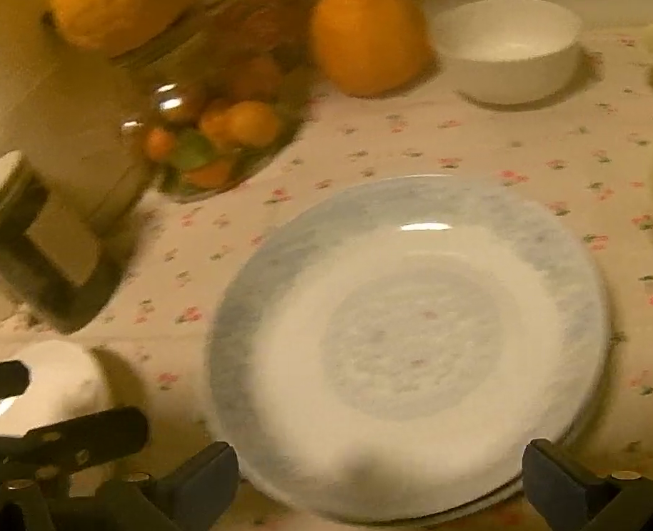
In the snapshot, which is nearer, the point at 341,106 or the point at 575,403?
the point at 575,403

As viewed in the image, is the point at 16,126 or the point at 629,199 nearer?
the point at 629,199

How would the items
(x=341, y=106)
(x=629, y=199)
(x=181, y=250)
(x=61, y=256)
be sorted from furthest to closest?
(x=341, y=106)
(x=181, y=250)
(x=61, y=256)
(x=629, y=199)

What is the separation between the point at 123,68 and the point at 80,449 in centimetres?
27.8

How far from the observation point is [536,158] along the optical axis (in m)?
0.31

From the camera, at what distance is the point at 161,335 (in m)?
0.32

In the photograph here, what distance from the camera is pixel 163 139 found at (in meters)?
0.39

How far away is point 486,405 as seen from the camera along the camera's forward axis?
21.2 centimetres

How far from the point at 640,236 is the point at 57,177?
1.276ft

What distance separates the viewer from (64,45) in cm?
35.4

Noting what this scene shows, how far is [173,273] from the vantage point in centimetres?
35.1

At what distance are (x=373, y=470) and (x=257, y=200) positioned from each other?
0.21m

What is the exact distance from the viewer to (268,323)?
0.27 m

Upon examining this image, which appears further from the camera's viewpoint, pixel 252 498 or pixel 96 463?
pixel 252 498

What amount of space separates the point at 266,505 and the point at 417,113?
0.29 meters

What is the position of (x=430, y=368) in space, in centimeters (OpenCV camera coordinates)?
(4.6, 4.6, 23.1)

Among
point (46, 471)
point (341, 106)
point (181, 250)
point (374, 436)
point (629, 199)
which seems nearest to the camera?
point (46, 471)

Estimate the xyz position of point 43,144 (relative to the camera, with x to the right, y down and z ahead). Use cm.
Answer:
(-21.0, -9.3, 35.1)

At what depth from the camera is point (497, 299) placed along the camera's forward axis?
241 mm

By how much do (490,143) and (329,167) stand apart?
0.11 metres

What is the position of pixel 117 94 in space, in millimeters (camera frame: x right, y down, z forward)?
(-179, -147, 415)

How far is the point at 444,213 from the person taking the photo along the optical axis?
0.895 ft

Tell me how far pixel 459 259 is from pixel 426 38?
219mm
